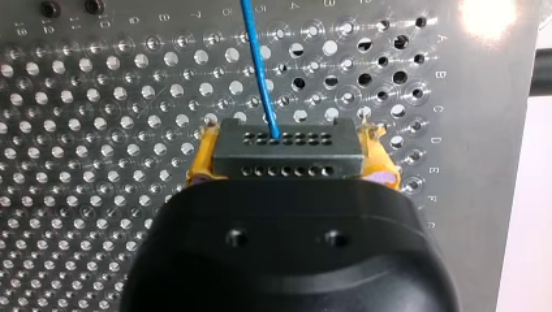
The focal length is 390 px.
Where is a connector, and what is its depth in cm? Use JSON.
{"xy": [287, 161], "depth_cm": 11.1}
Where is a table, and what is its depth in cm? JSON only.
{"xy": [98, 98], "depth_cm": 26.7}
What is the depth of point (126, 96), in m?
0.26
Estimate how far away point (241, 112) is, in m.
0.26
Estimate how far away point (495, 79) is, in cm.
22.5
